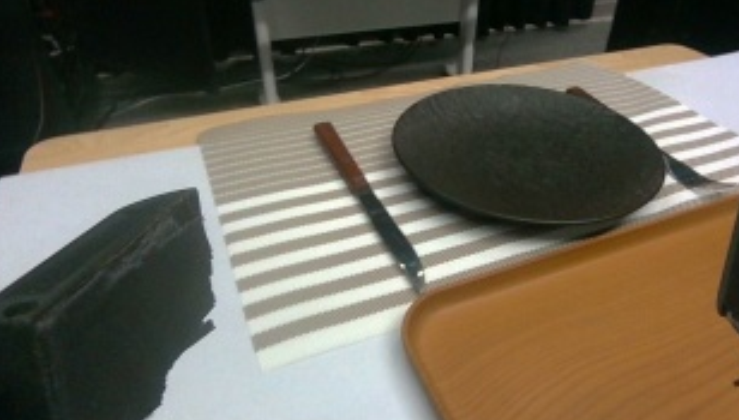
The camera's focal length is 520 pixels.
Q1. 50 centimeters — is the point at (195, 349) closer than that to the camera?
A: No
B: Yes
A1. B

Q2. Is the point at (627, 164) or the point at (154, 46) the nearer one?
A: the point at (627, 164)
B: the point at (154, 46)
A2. A

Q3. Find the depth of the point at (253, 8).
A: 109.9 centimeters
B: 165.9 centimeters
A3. B

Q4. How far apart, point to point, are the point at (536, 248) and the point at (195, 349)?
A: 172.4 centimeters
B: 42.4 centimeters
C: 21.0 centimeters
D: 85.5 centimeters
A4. C

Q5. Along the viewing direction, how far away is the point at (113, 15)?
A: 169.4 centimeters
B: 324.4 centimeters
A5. A

